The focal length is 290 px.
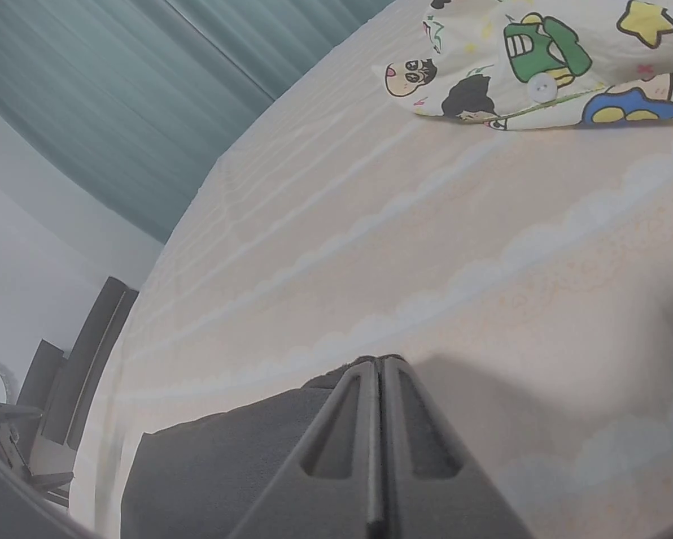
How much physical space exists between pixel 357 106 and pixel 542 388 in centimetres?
34.8

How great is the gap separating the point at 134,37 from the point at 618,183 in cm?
191.5

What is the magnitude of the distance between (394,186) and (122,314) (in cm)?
233.0

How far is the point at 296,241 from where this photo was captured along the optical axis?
251mm

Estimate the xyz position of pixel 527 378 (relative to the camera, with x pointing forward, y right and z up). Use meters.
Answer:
(0.084, 0.062, -0.039)

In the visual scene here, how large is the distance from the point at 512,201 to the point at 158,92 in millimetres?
1866

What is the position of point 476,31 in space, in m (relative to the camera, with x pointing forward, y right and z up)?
(0.140, 0.092, 0.156)

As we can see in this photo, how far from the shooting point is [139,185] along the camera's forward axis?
1832 millimetres

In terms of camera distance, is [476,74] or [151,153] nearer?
[476,74]

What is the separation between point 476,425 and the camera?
90 millimetres

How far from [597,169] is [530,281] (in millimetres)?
58

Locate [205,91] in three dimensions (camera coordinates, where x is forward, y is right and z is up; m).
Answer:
(1.321, -0.729, 0.908)

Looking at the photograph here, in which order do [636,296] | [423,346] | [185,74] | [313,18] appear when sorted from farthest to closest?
1. [185,74]
2. [313,18]
3. [423,346]
4. [636,296]

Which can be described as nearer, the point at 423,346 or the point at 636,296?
the point at 636,296

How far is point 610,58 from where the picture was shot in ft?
0.218

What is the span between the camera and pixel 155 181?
1.799 metres

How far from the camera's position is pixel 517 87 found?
4.53 inches

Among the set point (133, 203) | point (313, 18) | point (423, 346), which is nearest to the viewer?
point (423, 346)

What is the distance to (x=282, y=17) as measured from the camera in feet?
3.379

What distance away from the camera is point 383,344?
136 mm

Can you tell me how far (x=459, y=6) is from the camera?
0.461 ft

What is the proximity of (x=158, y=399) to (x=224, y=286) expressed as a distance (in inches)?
6.22

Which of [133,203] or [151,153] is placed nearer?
[151,153]
